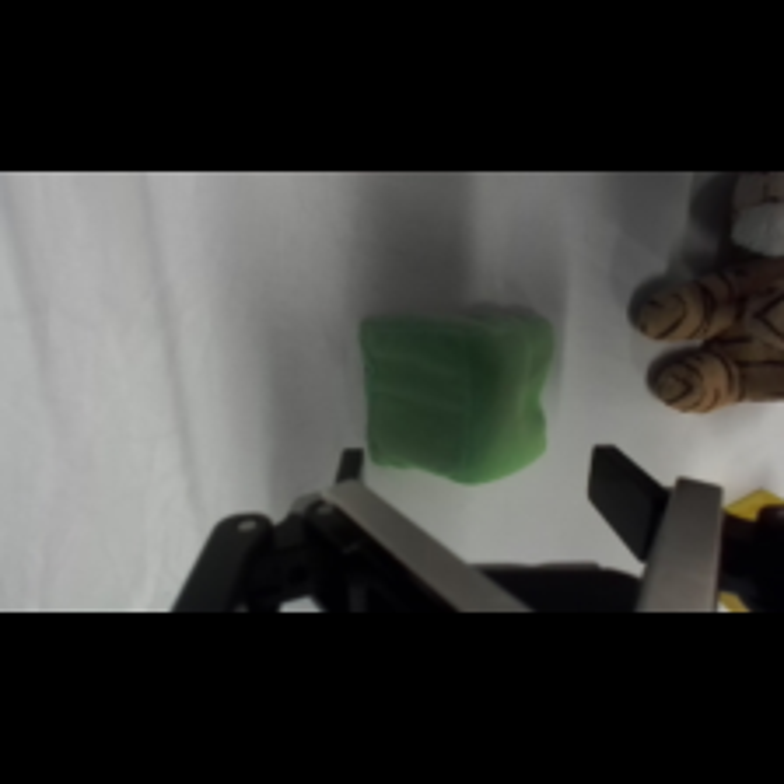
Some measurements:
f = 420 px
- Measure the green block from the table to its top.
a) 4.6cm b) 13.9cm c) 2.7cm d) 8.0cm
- a
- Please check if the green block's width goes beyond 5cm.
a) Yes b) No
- a
